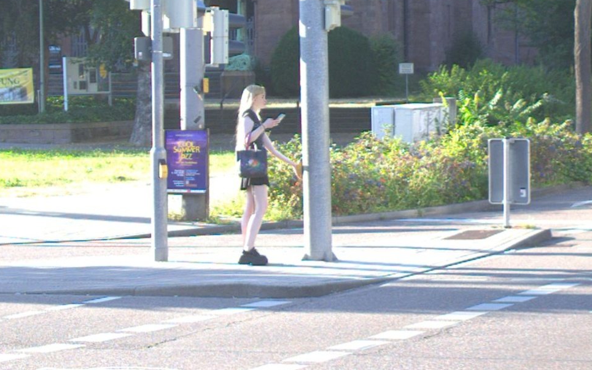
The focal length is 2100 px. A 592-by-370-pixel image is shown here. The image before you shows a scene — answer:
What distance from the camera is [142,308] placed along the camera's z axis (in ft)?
54.0

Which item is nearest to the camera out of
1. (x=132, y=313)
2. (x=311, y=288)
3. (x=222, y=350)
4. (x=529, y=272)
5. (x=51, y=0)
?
(x=222, y=350)

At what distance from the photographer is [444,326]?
14.8 meters

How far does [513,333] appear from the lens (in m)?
14.2

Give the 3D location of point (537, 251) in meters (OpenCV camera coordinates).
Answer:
(2.59, 0.71, 22.65)

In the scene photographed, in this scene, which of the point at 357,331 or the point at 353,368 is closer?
the point at 353,368

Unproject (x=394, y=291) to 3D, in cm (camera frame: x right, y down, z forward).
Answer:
(84, 90, 1796)

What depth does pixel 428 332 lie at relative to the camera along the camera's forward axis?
1440 centimetres

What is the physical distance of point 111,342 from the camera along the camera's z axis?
13.8m

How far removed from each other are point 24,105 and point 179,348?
4897 cm

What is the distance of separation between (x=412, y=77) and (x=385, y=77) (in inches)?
53.2

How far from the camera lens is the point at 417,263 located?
21016mm

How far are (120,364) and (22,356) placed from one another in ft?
2.63

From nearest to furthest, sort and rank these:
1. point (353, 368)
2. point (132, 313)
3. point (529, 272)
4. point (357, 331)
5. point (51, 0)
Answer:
point (353, 368)
point (357, 331)
point (132, 313)
point (529, 272)
point (51, 0)

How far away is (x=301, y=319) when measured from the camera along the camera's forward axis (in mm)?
15478

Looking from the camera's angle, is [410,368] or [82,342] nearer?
[410,368]

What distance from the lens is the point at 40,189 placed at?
114ft

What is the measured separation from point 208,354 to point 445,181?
62.3ft

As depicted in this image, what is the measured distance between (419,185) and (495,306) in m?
16.5

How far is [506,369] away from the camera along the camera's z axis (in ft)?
40.4

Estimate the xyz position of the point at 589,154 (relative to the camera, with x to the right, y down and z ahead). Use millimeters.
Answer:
(5414, -554, 38850)

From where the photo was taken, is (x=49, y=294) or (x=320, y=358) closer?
(x=320, y=358)

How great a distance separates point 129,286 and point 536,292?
11.4 feet
